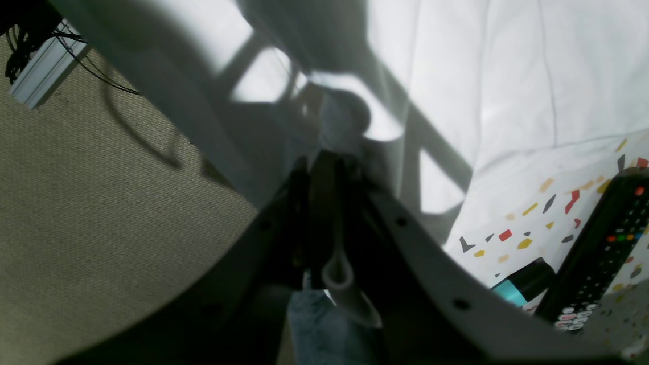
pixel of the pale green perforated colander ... No pale green perforated colander in view.
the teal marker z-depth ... 24 cm.
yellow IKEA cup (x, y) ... Not in frame.
